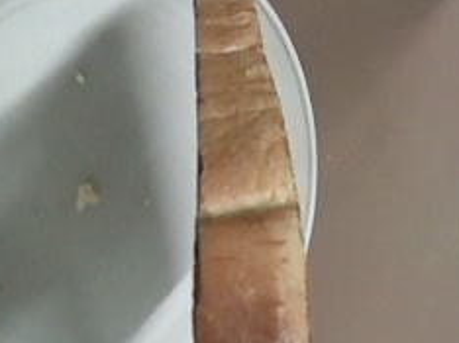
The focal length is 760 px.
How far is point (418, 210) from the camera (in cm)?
49.4
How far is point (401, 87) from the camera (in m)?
0.461
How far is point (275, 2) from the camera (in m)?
0.358
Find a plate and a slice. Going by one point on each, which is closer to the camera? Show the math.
Plate: pixel (4, 242), depth ≈ 24.3 cm
Slice: pixel (252, 263), depth ≈ 11.2 cm
Depths: 11.2 < 24.3
Closer to the camera: slice
